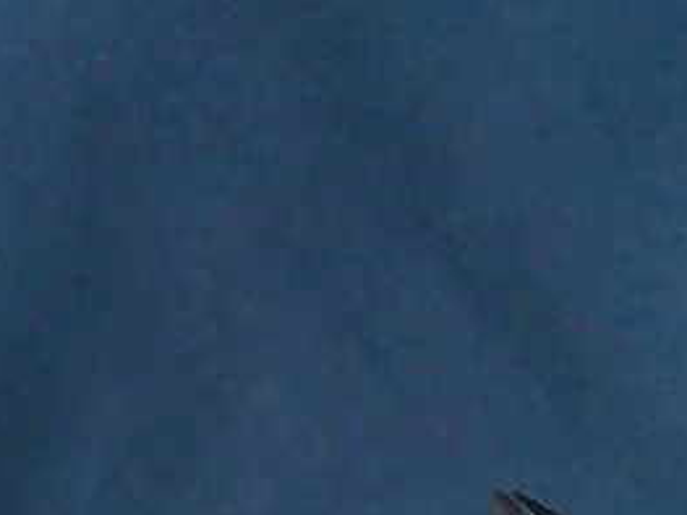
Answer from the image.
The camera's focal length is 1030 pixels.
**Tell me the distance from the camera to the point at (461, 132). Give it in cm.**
Roughly 21.1 cm

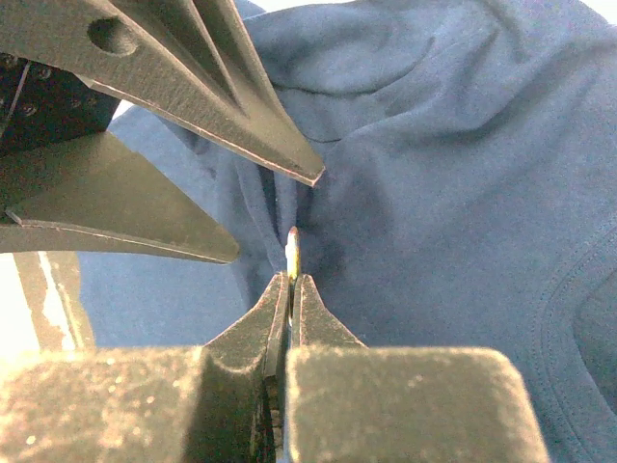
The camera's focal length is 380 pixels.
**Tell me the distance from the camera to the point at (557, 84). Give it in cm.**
Roughly 17.4 cm

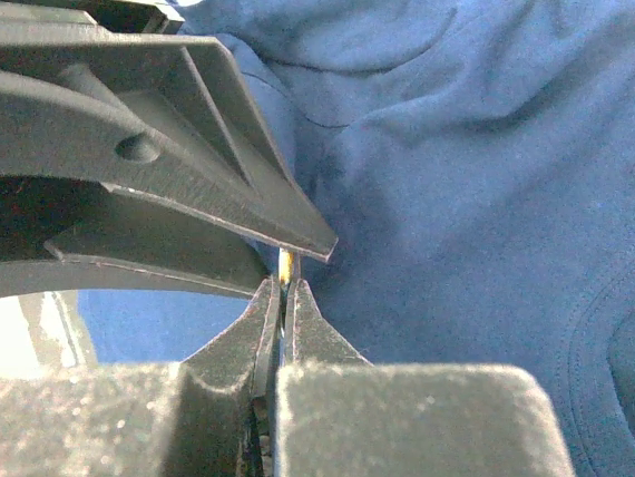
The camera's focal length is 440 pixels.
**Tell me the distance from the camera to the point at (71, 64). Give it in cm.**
Roughly 8.9 cm

